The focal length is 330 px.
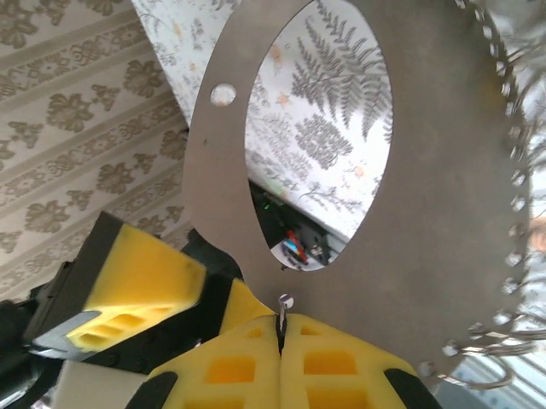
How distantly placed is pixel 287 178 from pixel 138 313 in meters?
0.293

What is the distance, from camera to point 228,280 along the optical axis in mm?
209

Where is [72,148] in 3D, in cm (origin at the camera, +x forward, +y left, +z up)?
(57.4, 35.2, 9.7)

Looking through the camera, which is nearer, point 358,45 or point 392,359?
point 392,359

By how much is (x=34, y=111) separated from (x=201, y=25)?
1.149 feet

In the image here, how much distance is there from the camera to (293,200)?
1.393 feet

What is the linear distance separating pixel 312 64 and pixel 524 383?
0.996ft

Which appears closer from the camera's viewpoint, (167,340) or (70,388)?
(70,388)

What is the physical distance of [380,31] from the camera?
17.1cm

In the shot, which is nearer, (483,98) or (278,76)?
(483,98)

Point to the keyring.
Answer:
[444, 213]

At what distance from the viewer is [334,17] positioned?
0.207 meters

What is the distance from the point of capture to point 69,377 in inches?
6.23

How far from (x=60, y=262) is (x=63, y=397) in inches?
22.66

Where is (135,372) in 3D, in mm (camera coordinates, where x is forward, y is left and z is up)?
(172, 73, -88)

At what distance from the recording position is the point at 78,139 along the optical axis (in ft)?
1.882

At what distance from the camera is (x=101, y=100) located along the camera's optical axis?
57.0 cm

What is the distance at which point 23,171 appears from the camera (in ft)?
1.782
